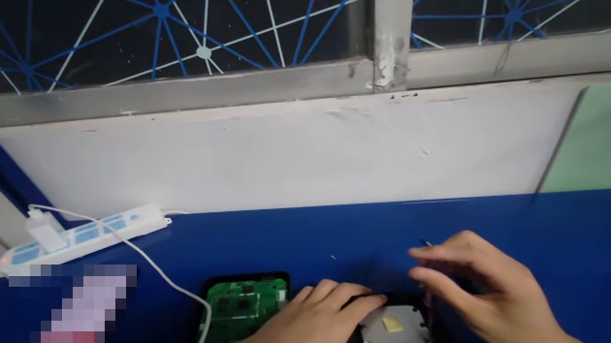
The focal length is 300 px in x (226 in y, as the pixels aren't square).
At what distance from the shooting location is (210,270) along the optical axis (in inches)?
16.42

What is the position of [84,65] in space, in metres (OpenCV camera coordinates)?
(-0.366, -0.232, 0.478)

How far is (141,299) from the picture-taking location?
0.402m

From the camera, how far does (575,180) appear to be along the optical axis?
0.555 m

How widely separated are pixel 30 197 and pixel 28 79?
0.273m

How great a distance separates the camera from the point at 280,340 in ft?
0.873

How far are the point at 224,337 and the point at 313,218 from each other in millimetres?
286

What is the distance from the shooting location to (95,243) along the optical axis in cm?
48.4

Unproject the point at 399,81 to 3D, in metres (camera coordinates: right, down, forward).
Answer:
(0.150, -0.192, 0.493)

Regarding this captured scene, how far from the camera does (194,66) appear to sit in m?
0.480

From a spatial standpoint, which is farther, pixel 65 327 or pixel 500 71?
pixel 500 71

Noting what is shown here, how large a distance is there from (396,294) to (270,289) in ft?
0.495

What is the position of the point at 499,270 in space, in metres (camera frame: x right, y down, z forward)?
(0.138, 0.093, 0.228)

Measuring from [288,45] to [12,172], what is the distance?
542mm

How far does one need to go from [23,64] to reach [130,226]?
399mm

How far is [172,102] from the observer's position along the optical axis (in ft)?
1.704

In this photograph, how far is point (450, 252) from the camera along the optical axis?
0.241 m

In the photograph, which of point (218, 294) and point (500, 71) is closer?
point (218, 294)

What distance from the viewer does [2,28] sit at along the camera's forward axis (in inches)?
17.20

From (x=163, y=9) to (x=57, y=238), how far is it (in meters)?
0.485
